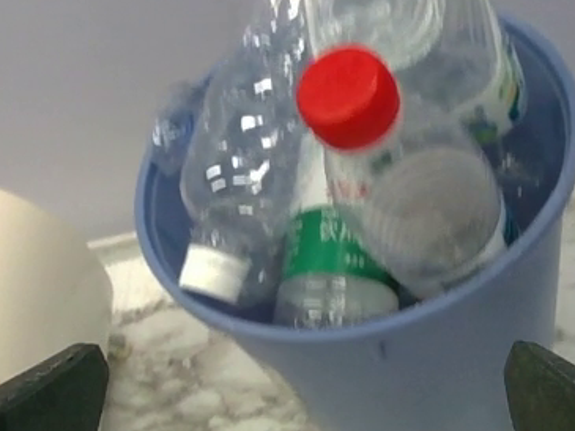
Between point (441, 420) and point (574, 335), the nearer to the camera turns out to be point (441, 420).
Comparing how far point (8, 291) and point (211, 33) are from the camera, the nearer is point (8, 291).
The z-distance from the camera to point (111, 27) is 0.589 metres.
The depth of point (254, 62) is 0.345 metres.
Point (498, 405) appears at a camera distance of 0.404 metres.
